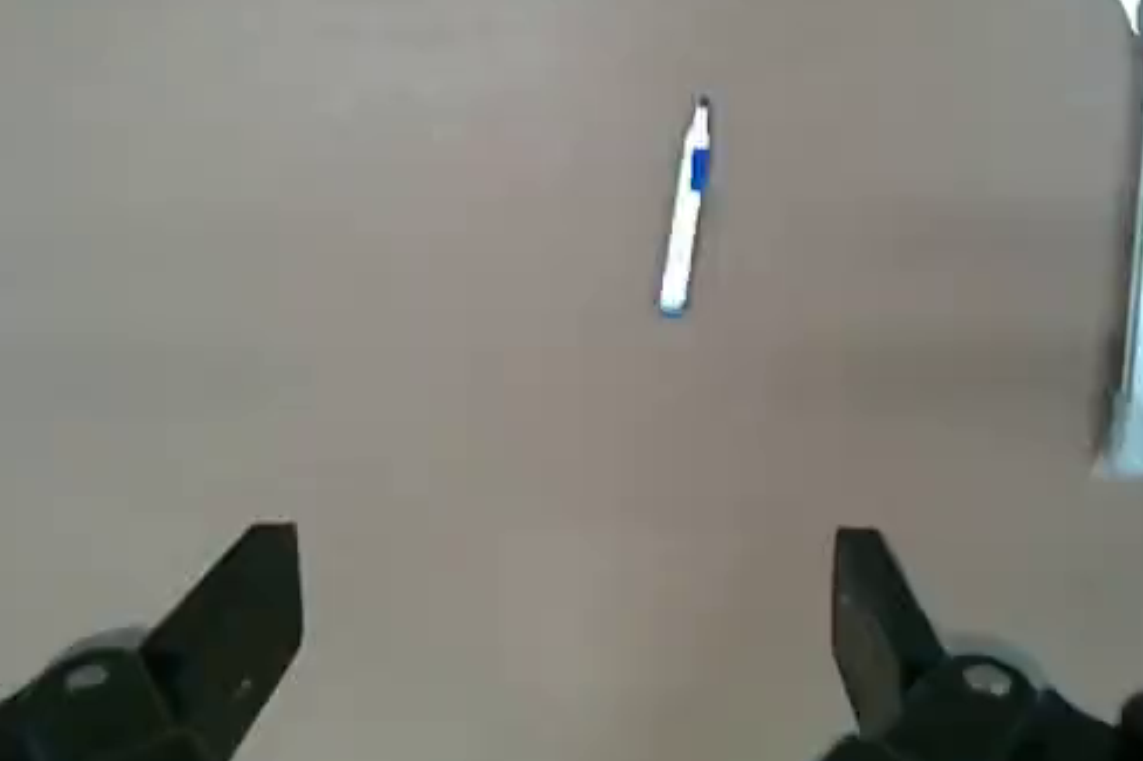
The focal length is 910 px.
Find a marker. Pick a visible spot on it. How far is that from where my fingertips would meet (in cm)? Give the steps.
Where the fingertips would meet: at (572, 542), depth ≈ 15.6 cm
Marker: at (696, 141), depth ≈ 56.1 cm
Forward = object depth - fingertip depth = 56.1 - 15.6 = 40.5 cm
Right of the fingertips ≈ 5.6 cm
Down from the fingertips ≈ -11.6 cm
Total distance = √(forward² + right² + down²) = √(40.5² + 5.6² + (-11.6)²) = 42.5 cm
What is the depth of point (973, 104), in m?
0.545
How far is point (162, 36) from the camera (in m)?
0.595
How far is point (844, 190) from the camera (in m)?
0.560
